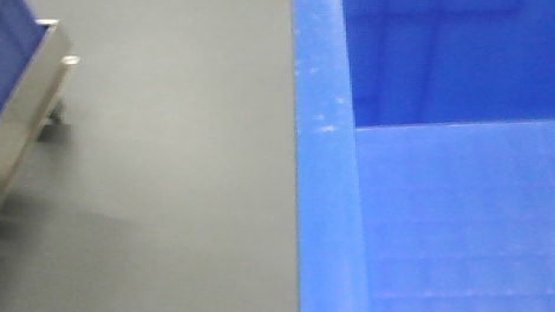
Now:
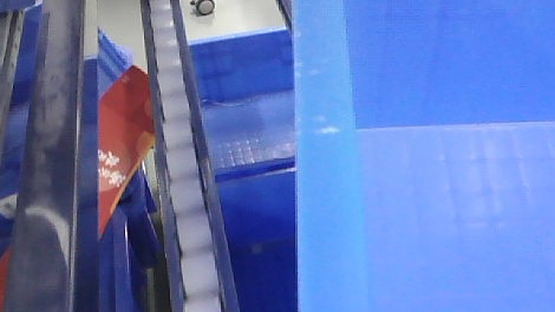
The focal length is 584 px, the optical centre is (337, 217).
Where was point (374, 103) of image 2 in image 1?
[374, 102]
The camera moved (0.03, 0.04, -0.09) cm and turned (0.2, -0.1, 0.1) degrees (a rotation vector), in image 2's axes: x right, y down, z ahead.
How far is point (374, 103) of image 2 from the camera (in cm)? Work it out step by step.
Same point in image 1: (374, 102)
Lens distortion: small
Without the rotation = (374, 102) rotated by (-0.2, 0.1, -0.1) degrees = (375, 104)
Disparity in x = 375 − 374 = 1 px, too small to triangulate
Depth ≈ 32.1 cm
